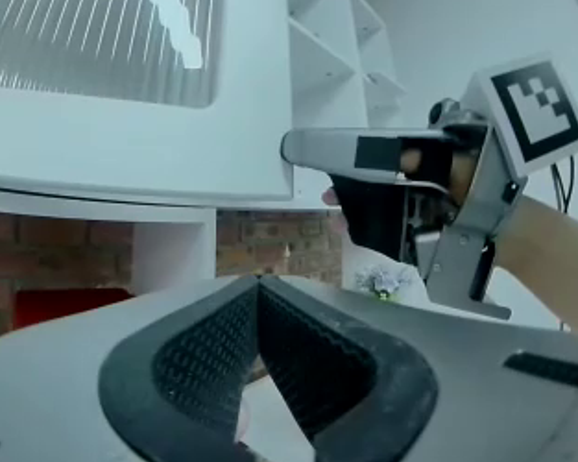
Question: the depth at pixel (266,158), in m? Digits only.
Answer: 0.187

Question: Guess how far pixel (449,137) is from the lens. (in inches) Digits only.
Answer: 6.0

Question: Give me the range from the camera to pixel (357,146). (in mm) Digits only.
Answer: 164

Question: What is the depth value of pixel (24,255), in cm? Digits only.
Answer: 35.9

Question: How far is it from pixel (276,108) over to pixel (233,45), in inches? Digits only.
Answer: 2.3

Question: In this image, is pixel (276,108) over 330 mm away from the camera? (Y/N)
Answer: N

